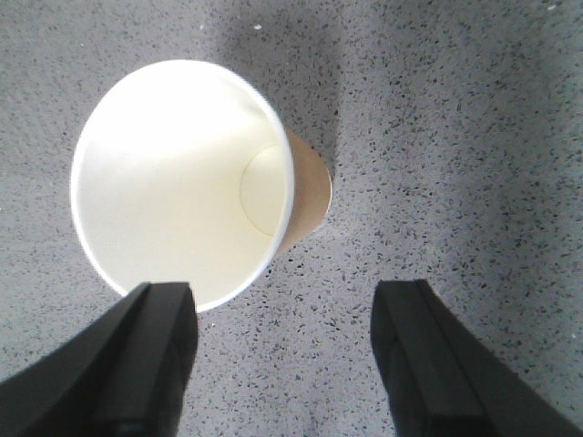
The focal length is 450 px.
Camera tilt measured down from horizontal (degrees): 72 deg
